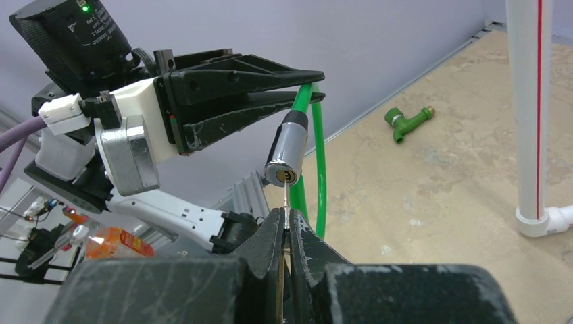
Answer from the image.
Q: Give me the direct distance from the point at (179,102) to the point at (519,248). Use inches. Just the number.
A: 18.4
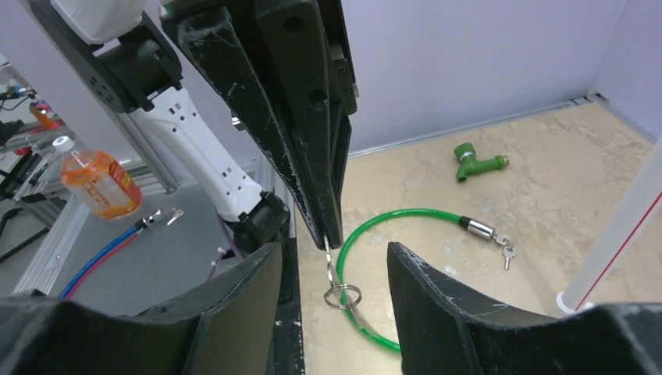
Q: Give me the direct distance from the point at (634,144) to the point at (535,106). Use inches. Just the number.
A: 9.1
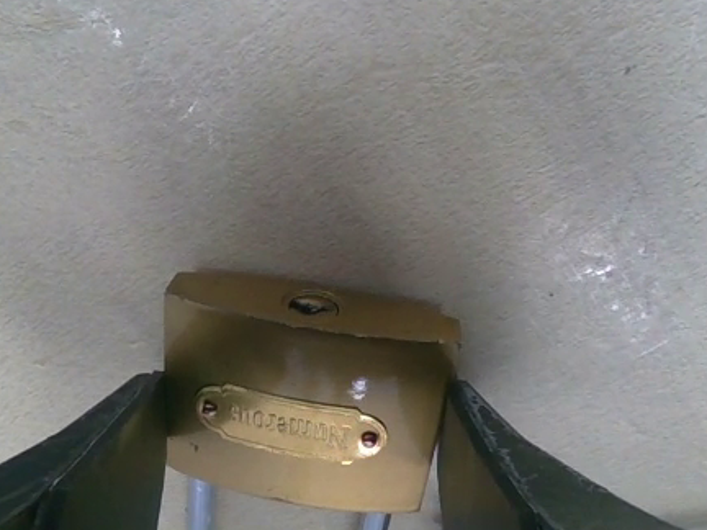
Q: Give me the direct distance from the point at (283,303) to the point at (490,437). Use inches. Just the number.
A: 1.8
